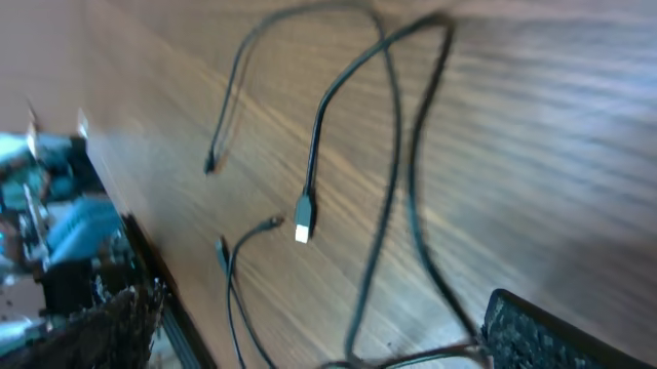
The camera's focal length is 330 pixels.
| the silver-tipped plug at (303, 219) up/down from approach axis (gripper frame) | down by 0.08 metres |
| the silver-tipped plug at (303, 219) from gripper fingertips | 0.19 metres |
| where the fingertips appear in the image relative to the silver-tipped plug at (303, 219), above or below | below |
